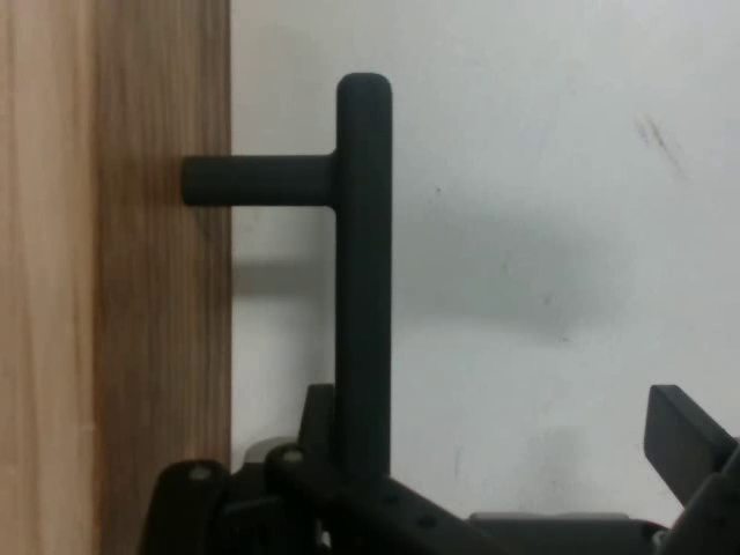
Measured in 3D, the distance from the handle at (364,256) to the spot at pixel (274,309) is 9.2 cm.
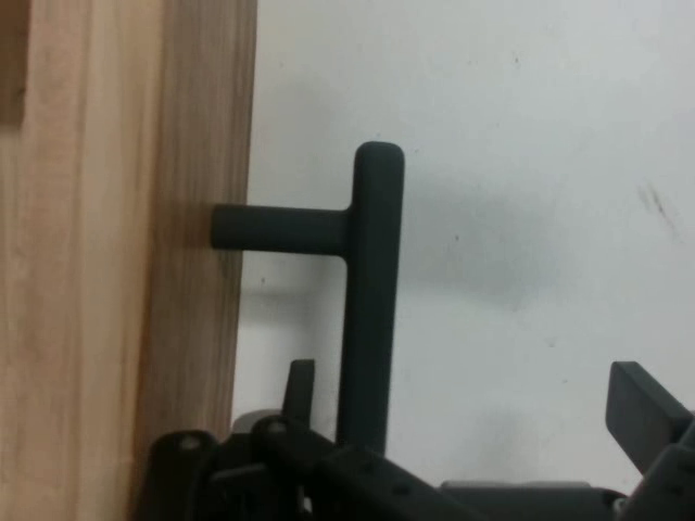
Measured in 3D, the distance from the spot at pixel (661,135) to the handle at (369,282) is 15.2 cm.
